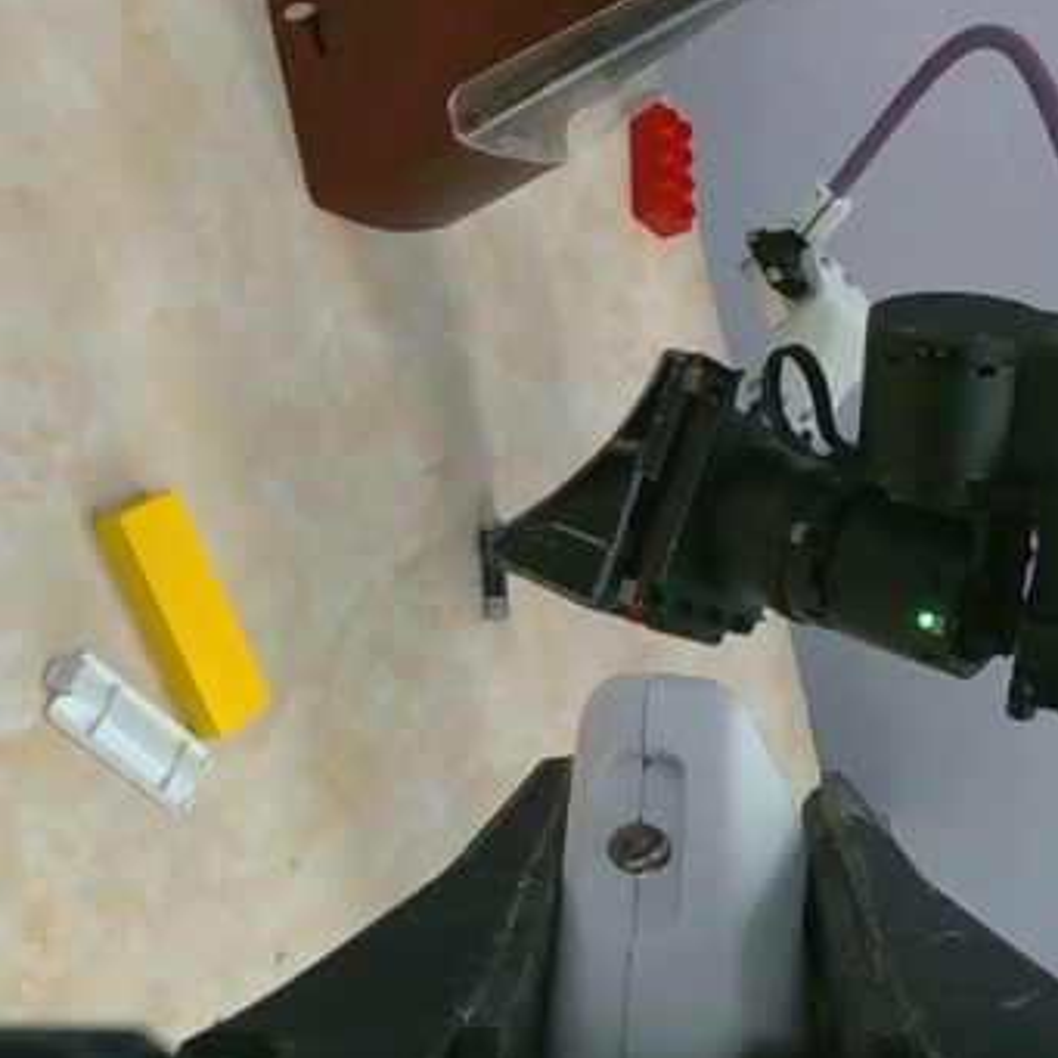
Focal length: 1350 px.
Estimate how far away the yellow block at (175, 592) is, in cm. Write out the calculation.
True span ≈ 7.5 cm
Endpoints: (135, 505), (237, 728)
Apparent span = √((237 − 135)² + (728 − 505)²) = 245 px
Distance = focal length × true span / apparent span = 1350 × 7.5 / 245 = 41.3 cm
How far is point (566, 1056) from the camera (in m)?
0.098
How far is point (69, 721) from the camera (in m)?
0.385
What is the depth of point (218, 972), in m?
0.423
